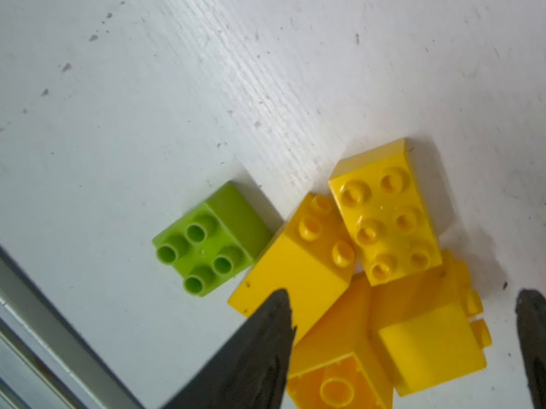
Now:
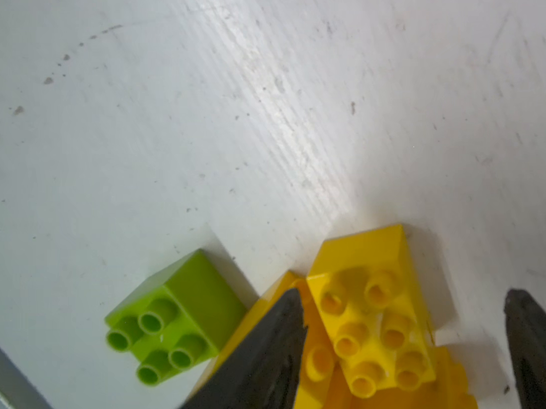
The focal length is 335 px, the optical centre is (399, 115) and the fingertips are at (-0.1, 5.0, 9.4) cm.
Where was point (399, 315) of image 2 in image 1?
[408, 206]
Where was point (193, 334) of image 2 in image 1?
[231, 246]
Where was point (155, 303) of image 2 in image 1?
[198, 218]
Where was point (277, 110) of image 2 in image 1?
[293, 46]
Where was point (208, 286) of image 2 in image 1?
[238, 213]
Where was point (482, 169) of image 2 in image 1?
[468, 83]
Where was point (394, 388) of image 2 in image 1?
[406, 275]
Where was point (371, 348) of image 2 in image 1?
[385, 241]
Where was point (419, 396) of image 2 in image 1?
[429, 281]
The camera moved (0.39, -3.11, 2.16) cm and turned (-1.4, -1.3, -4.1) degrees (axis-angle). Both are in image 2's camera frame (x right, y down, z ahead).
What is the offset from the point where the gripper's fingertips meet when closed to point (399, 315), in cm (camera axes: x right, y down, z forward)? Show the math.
Same point in image 1: (408, 206)
Lens distortion: small
With the camera's turn undone = (408, 206) rotated by (1.4, 1.3, 4.1) degrees = (409, 198)
Shift in y = 198 - 315 = -117 px
Pixels from centre = 198 - 115 = 83 px
Depth = (focal length * move down - pixels from centre * move ahead) / shift = (335 * (-3.11) - 83 * 2.16) / (-117) = (-1041.85 - 179.28) / (-117) = -1221.13 / (-117) = 10.4 cm
Right of the camera: about 0.0 cm
Down from the camera: about 5.8 cm
Offset = (right, down, depth) - fingertips = (0.0, 5.8, 10.4) - (-0.1, 5.0, 9.4) = (0.1, 0.8, 1.0) cm
Between the fingers? maybe
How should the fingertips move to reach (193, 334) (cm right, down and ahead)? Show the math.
Same point in image 1: (231, 246)
Lens distortion: small
With the camera's turn undone = (231, 246) rotated by (1.4, 1.3, 4.1) degrees = (233, 223)
Shift in y = 223 - 334 = -111 px
Pixels from centre = 223 - 115 = 108 px
Depth = (focal length * move down - pixels from centre * move ahead) / shift = (335 * (-3.11) - 108 * 2.16) / (-111) = (-1041.85 - 233.28) / (-111) = -1275.13 / (-111) = 11.5 cm
Right of the camera: about -7.2 cm
Down from the camera: about 7.1 cm
Offset = (right, down, depth) - fingertips = (-7.2, 7.1, 11.5) - (-0.1, 5.0, 9.4) = (-7.1, 2.1, 2.1) cm
Between the fingers? no
